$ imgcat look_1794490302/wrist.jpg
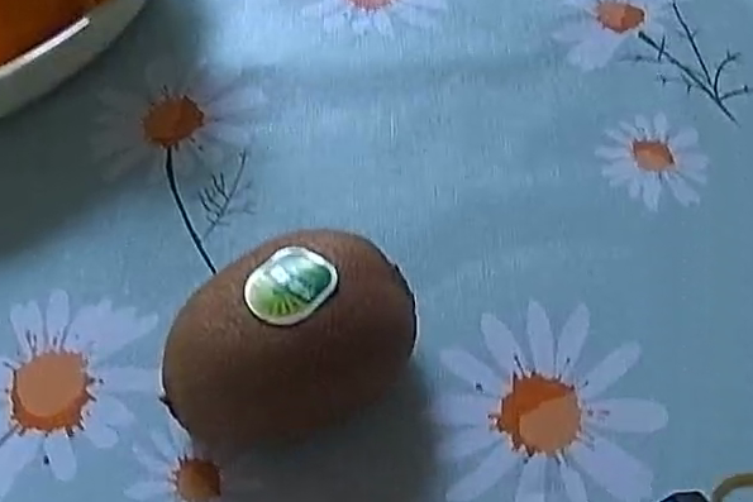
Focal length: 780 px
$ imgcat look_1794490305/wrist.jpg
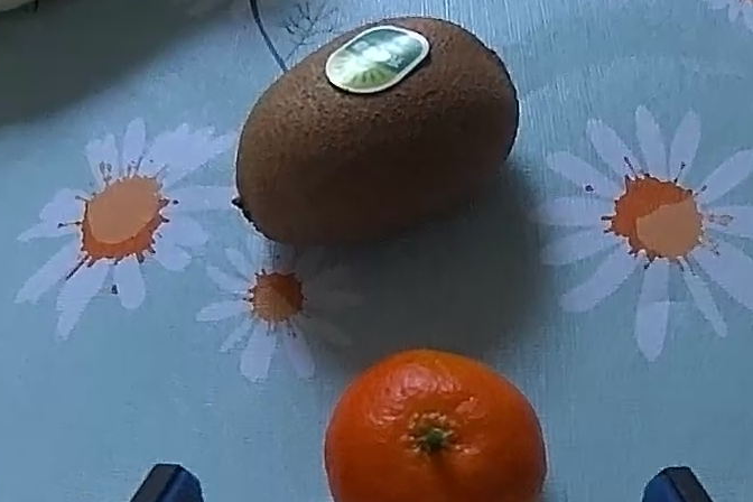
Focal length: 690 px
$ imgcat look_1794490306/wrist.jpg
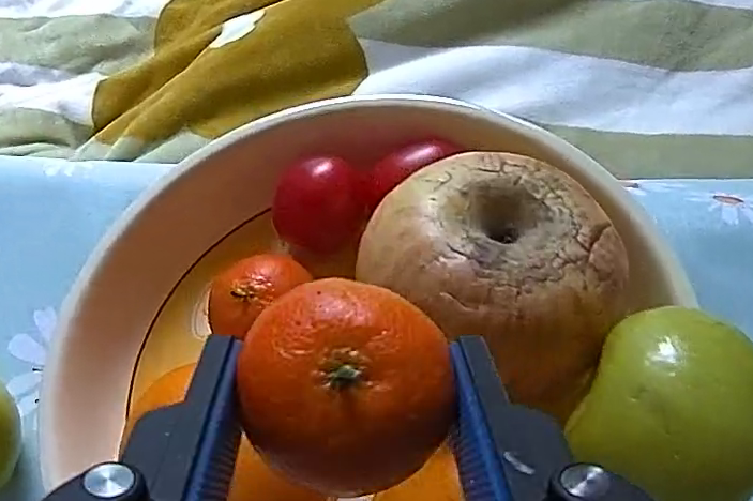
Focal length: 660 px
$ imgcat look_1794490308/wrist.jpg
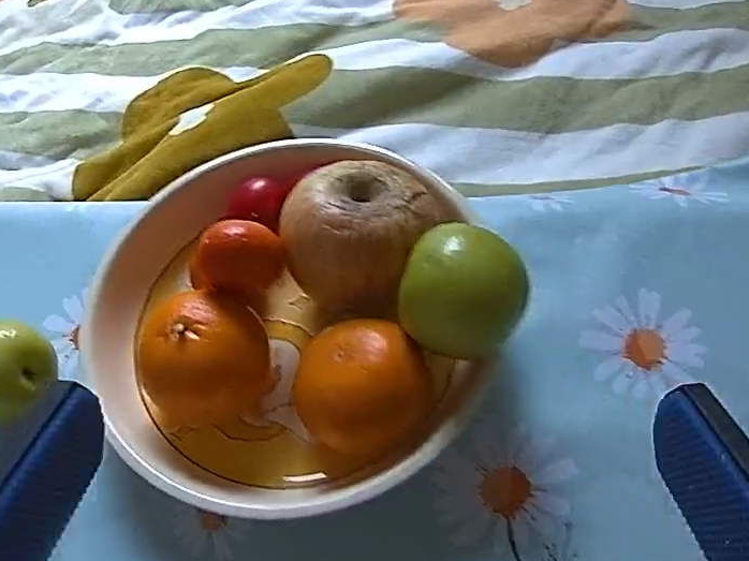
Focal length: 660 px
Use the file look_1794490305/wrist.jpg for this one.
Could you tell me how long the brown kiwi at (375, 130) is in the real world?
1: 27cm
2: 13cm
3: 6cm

3

